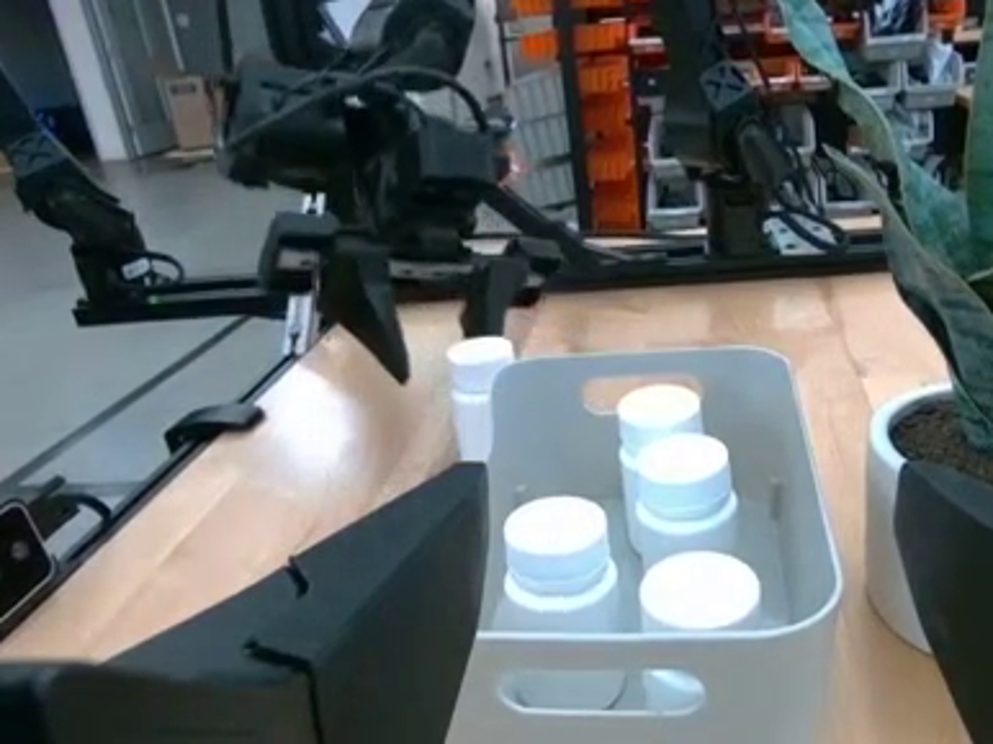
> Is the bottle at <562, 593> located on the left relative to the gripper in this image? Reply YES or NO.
YES
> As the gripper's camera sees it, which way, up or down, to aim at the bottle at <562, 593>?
down
